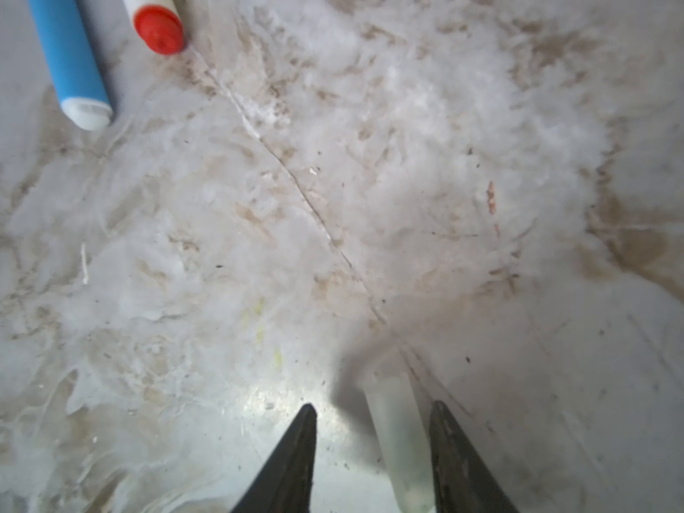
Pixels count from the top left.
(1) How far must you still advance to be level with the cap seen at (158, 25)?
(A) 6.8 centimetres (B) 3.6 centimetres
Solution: (A)
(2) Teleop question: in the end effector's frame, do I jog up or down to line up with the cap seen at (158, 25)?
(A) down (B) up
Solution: (B)
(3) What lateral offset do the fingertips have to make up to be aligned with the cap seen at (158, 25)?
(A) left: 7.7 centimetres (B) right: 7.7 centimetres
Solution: (A)
